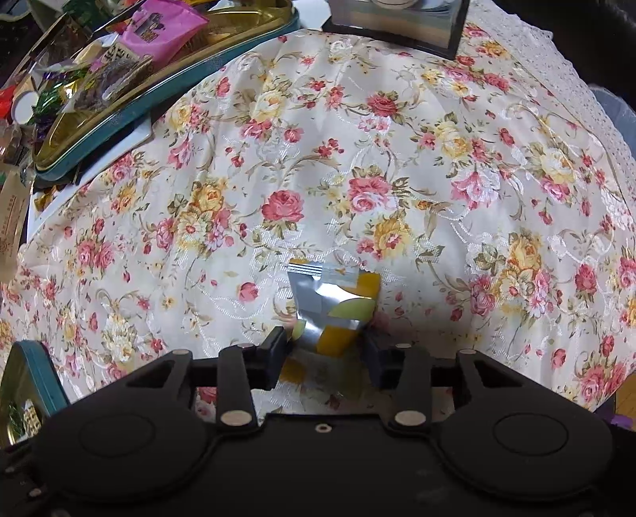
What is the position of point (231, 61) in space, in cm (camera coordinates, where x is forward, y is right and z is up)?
(19.7, -7.8, 16.6)

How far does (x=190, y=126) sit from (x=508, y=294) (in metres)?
0.265

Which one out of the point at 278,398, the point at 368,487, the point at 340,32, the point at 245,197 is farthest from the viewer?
the point at 340,32

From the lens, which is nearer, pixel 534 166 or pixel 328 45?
pixel 534 166

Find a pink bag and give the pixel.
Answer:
(158, 28)

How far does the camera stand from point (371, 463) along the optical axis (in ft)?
0.145

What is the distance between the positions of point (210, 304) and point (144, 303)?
6.0 cm

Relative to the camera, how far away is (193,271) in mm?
192

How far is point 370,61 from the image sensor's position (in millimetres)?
203

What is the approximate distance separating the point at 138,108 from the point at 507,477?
0.302m

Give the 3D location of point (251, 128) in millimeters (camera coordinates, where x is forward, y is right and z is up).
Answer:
(203, -56, 100)

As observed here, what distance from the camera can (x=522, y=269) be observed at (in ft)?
0.529

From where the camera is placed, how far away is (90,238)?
218mm

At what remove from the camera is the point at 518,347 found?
0.152 meters

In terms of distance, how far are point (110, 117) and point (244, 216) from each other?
0.161 metres

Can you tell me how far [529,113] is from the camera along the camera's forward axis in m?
0.172

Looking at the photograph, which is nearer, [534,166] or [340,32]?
[534,166]

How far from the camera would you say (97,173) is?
0.689 ft

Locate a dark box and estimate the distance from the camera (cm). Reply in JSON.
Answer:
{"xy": [397, 24], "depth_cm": 19.3}
